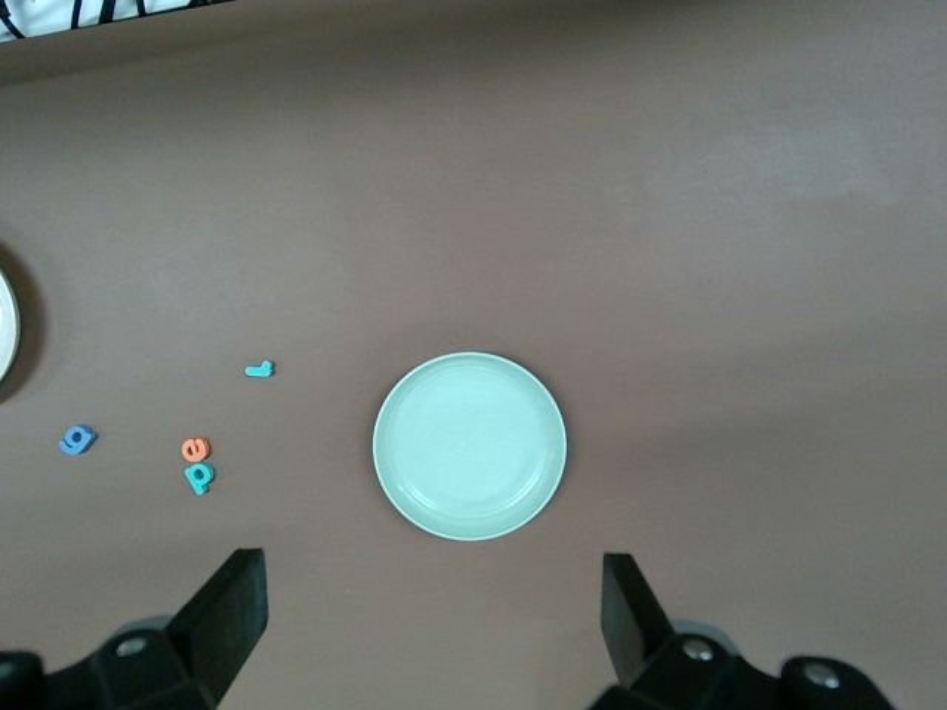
1. Advance the TCP 20 cm along its approach direction: would it remain short of the round mint-green plastic plate @ (468, 443)? Reply YES or NO.
YES
2. pointing line of jaws within 4 cm of the round mint-green plastic plate @ (468, 443)
Reply YES or NO.
NO
